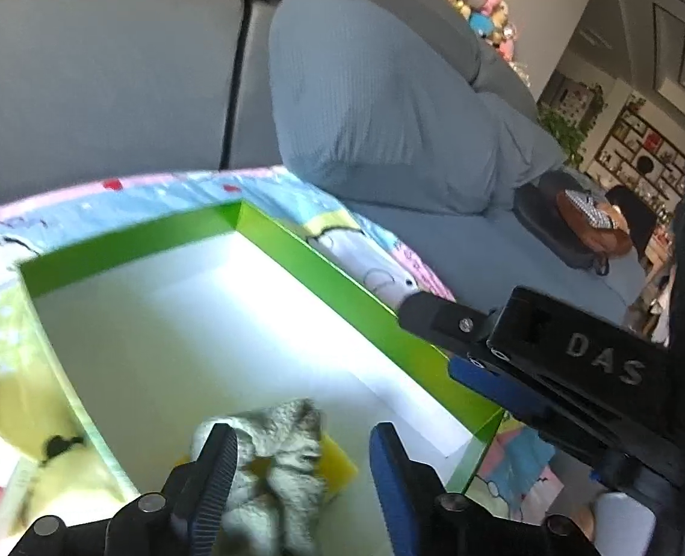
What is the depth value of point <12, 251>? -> Roughly 10.4 in.
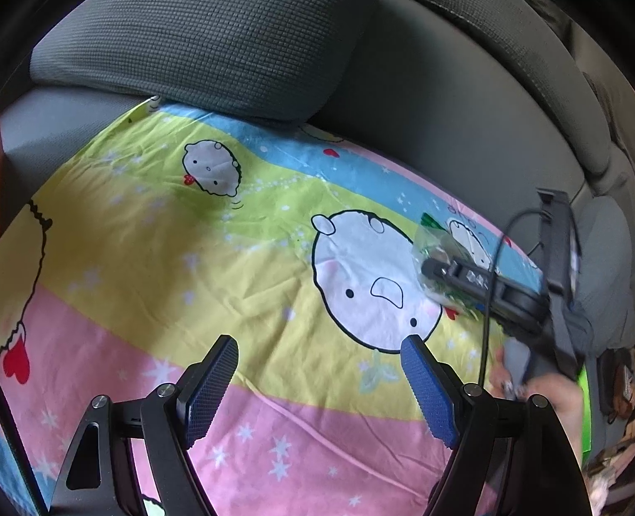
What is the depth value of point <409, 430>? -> Roughly 6.5 in.
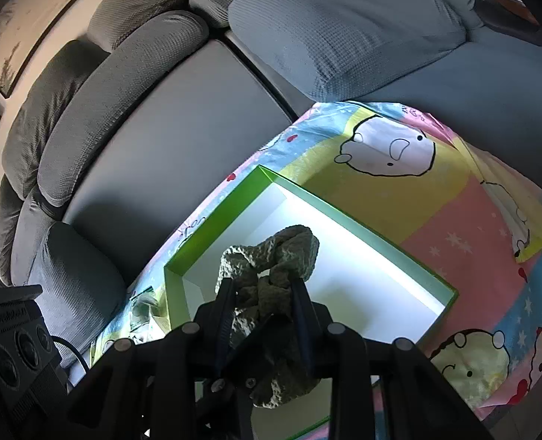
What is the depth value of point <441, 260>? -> Roughly 6.4 in.
